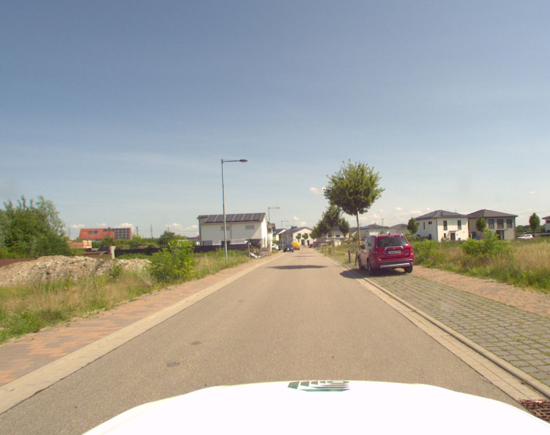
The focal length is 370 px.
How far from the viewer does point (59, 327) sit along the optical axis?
7.37 meters

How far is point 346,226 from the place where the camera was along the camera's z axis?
69949 millimetres

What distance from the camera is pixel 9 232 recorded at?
156ft

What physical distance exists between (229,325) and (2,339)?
3587mm

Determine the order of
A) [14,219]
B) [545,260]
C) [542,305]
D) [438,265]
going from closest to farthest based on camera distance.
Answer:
[542,305] < [545,260] < [438,265] < [14,219]

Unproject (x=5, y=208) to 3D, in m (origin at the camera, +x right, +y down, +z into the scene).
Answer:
(-32.86, -0.97, 50.43)

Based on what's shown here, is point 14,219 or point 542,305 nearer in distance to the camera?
point 542,305

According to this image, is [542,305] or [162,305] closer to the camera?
[542,305]

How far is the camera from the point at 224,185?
23583 mm

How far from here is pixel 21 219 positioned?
48.8m

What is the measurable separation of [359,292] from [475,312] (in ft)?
13.2

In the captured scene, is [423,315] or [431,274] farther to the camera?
[431,274]

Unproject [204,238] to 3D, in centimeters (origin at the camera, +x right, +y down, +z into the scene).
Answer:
(-1237, 379, 7011)

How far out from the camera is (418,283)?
455 inches

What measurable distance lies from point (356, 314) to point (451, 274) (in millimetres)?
7396

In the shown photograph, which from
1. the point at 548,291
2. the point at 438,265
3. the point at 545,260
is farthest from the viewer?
the point at 438,265

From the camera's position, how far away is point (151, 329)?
6.86 m

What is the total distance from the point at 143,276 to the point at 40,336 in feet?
21.4

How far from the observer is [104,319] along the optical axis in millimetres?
8041

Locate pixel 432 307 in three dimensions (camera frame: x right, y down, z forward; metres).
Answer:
(3.41, 1.90, 7.66)

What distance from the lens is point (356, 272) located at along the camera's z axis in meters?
16.9

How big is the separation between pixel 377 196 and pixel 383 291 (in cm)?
1184

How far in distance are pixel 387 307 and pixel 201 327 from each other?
403 centimetres
